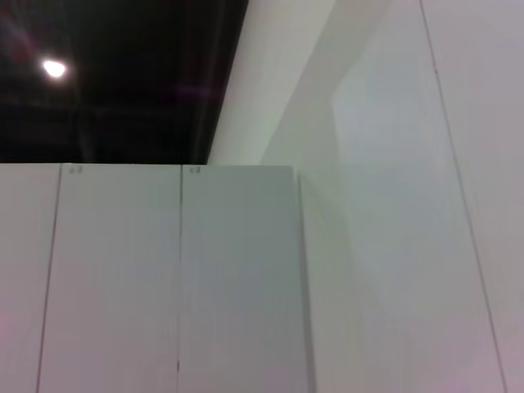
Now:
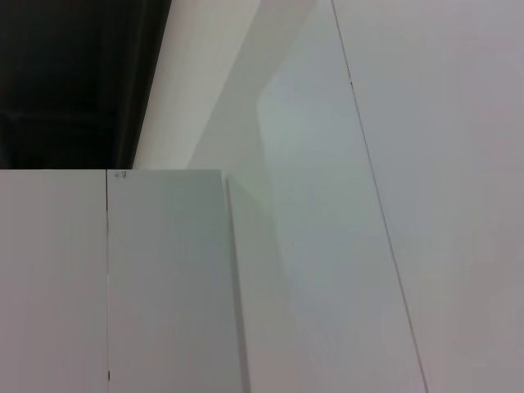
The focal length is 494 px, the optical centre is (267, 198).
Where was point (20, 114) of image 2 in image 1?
[106, 109]
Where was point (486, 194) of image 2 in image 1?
out of view
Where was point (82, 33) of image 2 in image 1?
[163, 31]
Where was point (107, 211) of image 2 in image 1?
[181, 206]
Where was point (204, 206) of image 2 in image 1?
[274, 204]
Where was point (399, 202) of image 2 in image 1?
[489, 209]
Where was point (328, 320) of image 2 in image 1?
[403, 331]
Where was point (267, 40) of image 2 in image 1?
[344, 33]
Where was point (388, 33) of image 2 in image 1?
[480, 21]
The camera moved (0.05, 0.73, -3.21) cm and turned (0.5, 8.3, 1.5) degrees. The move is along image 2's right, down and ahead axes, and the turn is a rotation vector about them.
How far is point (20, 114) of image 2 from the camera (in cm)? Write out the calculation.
Same point in image 1: (106, 109)
Lens distortion: small
With the camera's turn undone = (106, 109) rotated by (-0.5, -8.3, -1.5) degrees = (20, 114)
Parallax in x = 20 − 20 = 0 px, too small to triangulate
Depth by eye ≈ 483.8 cm
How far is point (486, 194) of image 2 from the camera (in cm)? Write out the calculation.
Same point in image 1: out of view, so can't triangulate
Depth by eye ≈ 56.7 cm
